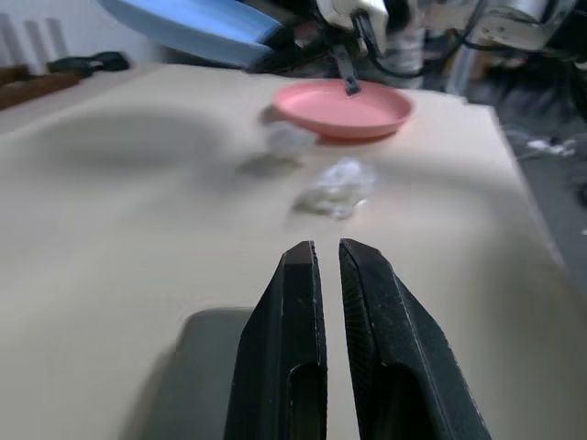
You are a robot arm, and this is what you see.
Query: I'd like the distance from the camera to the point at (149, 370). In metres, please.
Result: 0.193
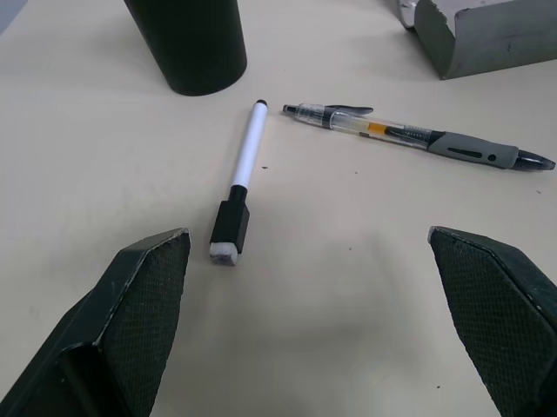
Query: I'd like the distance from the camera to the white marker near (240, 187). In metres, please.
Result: 0.171
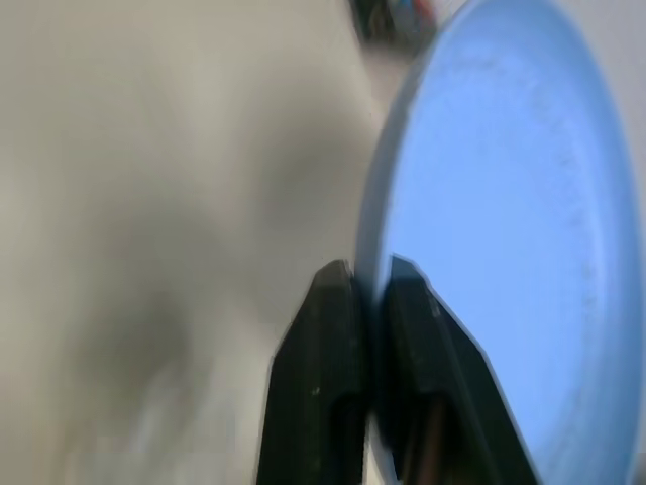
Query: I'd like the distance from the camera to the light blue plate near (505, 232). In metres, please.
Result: 0.152
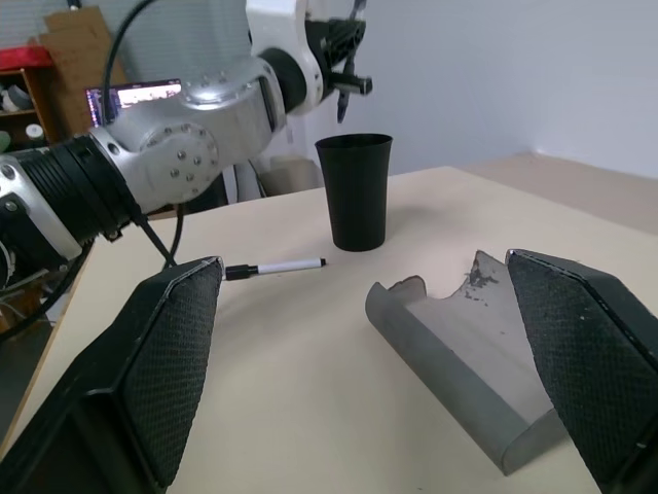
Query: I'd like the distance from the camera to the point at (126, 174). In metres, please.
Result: 0.233
